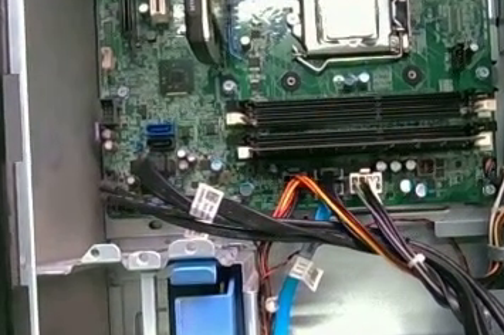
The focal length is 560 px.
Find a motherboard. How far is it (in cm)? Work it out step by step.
Location: (293, 24)
Edges: (98, 40), (488, 36)
Size in pixels = √((488 − 98)² + (40 − 36)²) = 390 px
Physical size ≈ 24.4 cm
Distance = focal length × physical size / size in pixels = 560 × 24.4 / 390 = 35.0 cm
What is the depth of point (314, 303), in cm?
36.6
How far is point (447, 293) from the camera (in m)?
0.285
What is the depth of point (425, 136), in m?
0.339
